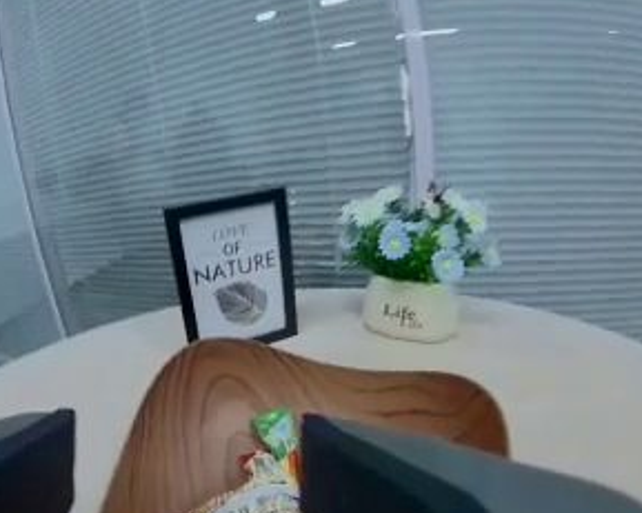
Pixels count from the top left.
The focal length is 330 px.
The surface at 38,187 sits 76.5 cm from the camera.
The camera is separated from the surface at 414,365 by 39.8 cm.
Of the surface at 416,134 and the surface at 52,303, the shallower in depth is the surface at 416,134.
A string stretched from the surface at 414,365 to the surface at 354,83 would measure 50.0 cm.
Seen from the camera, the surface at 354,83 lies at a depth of 62.0 cm.
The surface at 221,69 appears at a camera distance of 62.9 cm.
